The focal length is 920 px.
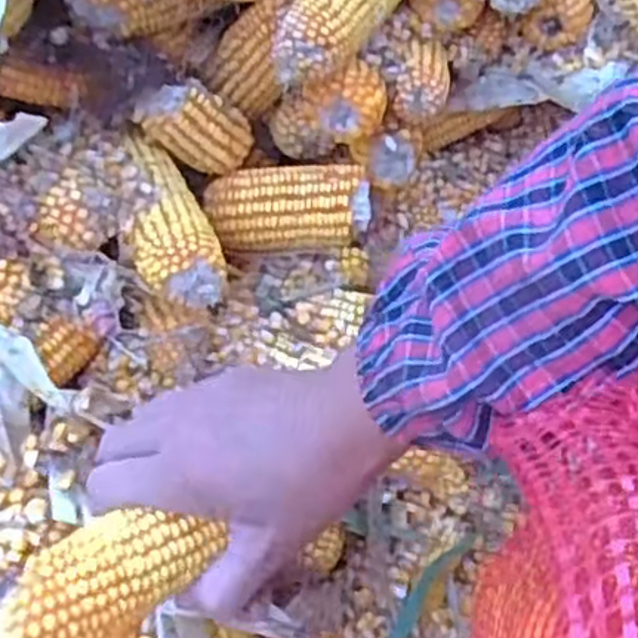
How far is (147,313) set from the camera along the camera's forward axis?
0.542 m

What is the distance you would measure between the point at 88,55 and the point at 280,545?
291 millimetres

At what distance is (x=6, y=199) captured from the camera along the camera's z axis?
1.607 ft

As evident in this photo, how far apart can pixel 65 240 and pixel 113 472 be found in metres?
0.148

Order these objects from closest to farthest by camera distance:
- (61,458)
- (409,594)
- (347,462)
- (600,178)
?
(600,178) → (347,462) → (61,458) → (409,594)

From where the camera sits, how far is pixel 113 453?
0.426m

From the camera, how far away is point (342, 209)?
559 mm

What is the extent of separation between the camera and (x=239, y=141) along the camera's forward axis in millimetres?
569

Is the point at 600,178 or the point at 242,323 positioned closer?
the point at 600,178

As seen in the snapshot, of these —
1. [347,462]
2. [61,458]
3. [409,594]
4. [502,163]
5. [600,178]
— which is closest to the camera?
[600,178]

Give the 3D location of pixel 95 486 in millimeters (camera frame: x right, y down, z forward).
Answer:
(-95, 71, 418)

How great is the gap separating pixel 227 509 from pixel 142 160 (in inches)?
9.22

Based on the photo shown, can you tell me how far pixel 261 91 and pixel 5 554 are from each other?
0.976 feet

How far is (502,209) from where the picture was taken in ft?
1.061

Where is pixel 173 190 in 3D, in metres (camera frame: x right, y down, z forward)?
(-0.082, -0.074, 0.536)

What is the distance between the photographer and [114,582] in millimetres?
384

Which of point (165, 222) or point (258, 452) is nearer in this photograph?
point (258, 452)

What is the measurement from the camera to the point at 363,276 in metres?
0.605

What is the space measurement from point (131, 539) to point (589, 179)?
0.233 meters

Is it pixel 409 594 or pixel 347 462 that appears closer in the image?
pixel 347 462

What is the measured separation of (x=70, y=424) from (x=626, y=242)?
12.43 inches

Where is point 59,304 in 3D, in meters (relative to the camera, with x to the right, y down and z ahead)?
(-0.138, -0.009, 0.514)

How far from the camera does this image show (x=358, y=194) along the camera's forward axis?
562 millimetres
